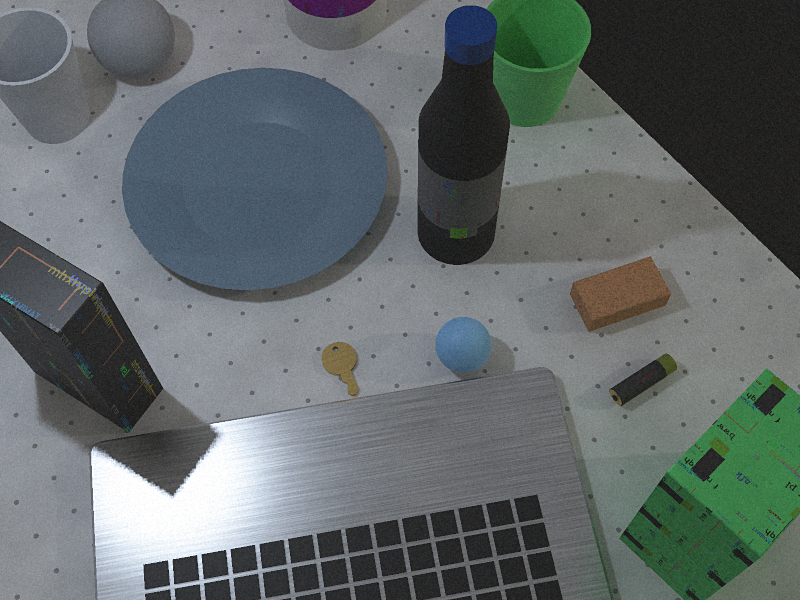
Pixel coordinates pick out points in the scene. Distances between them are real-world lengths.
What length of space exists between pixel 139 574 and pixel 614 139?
489 millimetres

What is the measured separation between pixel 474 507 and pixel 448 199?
20.8cm

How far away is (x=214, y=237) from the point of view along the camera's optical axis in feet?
2.613

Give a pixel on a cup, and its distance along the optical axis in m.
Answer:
(537,47), 0.845 m

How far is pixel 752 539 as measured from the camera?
54.5cm

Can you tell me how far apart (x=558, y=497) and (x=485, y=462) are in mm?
54

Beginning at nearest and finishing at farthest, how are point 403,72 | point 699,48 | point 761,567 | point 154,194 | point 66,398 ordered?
point 761,567
point 66,398
point 154,194
point 403,72
point 699,48

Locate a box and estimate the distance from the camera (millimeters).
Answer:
(619, 293), 752 millimeters

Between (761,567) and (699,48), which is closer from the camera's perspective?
(761,567)

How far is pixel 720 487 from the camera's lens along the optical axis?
558 mm

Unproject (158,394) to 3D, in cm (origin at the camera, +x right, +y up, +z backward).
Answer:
(-17.3, -6.8, -74.1)

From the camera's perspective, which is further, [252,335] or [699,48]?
[699,48]

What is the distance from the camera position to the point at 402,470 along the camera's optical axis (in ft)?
2.306

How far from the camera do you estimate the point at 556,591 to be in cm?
66.4

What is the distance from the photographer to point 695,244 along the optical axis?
2.603 ft

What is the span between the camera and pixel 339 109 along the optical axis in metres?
0.836

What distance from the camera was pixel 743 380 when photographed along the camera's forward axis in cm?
74.2

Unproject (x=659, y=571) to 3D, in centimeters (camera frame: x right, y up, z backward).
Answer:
(16.9, -17.6, -67.4)

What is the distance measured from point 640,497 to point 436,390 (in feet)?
0.514
